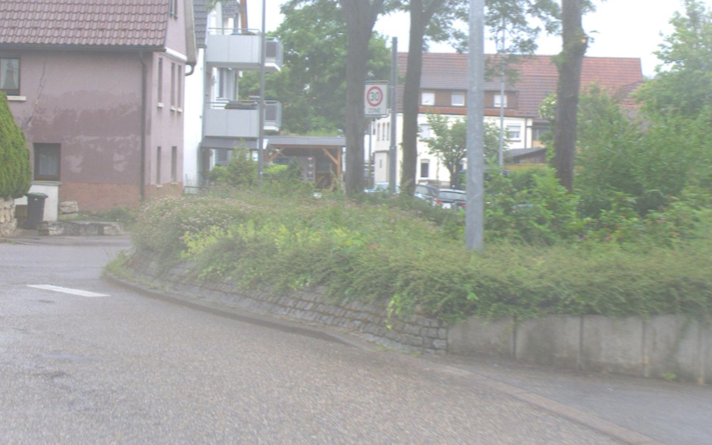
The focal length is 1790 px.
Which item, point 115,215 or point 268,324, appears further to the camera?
point 115,215

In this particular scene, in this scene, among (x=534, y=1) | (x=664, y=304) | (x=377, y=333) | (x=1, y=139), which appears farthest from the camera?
(x=1, y=139)

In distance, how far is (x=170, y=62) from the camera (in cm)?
5082

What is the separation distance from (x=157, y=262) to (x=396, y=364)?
25.5 feet

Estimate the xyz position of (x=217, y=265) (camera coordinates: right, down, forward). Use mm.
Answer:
(-1407, 436, 18230)

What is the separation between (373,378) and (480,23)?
19.3 metres

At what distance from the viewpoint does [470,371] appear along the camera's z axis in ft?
41.3

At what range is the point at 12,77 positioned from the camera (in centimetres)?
5020

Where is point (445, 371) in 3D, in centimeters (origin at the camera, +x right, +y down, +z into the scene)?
(64, 106, 1279)

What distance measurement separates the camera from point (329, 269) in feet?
51.4

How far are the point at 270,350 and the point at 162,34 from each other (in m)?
36.2

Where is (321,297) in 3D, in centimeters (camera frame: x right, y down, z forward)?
(-29, 64, 1538)

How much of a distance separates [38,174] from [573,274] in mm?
30087

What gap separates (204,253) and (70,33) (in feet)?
106

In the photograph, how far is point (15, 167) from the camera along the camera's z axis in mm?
39966

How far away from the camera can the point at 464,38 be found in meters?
27.2

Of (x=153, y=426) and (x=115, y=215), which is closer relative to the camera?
(x=153, y=426)

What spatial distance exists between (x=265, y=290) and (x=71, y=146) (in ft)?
115

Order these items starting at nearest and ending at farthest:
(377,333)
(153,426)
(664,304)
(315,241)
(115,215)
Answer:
(153,426) → (664,304) → (377,333) → (315,241) → (115,215)

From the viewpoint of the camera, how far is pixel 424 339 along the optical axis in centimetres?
1375

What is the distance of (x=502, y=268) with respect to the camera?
560 inches

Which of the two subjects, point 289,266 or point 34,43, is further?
point 34,43

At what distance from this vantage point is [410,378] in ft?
40.6
